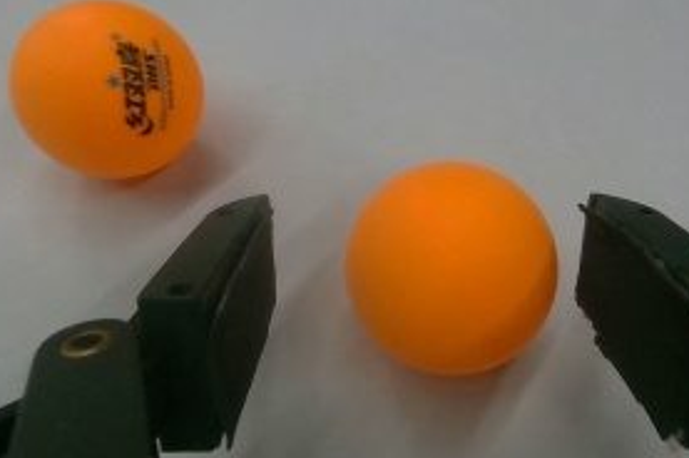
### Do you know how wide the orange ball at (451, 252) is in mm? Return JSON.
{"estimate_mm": 37}

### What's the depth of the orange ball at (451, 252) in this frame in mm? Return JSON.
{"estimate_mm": 88}

